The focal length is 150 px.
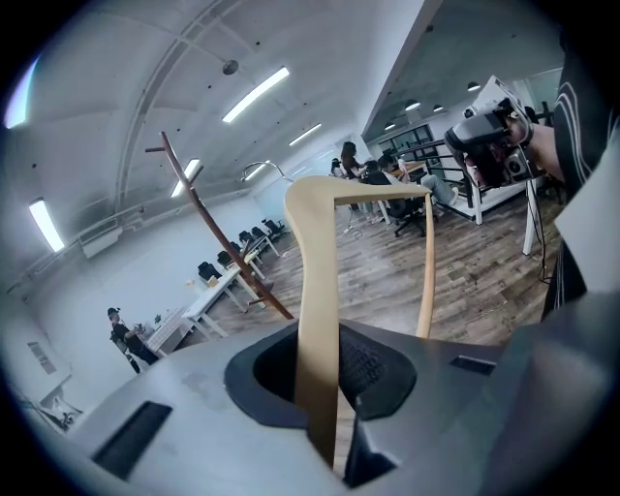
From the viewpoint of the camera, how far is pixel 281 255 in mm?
3991

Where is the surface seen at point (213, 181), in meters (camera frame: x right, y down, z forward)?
(-3.381, -2.250, 4.231)

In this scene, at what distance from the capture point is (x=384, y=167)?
1494 millimetres

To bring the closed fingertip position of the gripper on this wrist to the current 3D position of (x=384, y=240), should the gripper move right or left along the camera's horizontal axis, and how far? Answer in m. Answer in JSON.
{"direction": "right", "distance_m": 1.034}

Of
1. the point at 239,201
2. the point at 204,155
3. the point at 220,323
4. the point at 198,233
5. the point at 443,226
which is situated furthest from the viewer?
the point at 239,201

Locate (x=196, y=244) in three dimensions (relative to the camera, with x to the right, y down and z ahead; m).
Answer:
(-3.394, -0.065, 3.635)

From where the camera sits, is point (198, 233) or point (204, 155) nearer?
point (204, 155)

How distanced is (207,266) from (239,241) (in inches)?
62.47

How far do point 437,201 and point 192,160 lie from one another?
417.3cm

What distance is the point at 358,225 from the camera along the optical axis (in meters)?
3.00

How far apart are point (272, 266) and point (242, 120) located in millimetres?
3799

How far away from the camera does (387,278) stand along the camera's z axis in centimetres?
137.6

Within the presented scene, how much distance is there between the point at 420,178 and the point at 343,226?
84.54 inches

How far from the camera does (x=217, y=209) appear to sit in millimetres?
4510

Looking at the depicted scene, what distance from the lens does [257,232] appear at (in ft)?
17.86

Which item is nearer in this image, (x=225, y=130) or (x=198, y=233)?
(x=225, y=130)

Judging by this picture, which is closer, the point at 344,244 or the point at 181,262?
the point at 344,244

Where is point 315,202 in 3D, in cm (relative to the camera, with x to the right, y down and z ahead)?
(0.3, -4.1, 13.2)

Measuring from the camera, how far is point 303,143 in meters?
5.05

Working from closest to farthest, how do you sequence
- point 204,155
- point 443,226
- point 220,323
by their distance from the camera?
point 443,226 < point 220,323 < point 204,155

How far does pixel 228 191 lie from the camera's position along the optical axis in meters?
4.88

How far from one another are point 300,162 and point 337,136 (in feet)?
5.57

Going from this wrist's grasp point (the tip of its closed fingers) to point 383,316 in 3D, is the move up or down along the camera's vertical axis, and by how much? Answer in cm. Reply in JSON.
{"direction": "down", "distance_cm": 51.3}

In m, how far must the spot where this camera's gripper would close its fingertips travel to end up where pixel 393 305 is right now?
1.26

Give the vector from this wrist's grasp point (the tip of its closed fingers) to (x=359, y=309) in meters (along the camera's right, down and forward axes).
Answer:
(0.436, 0.528, 1.144)

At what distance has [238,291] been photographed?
3.46m

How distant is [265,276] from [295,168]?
421.9 cm
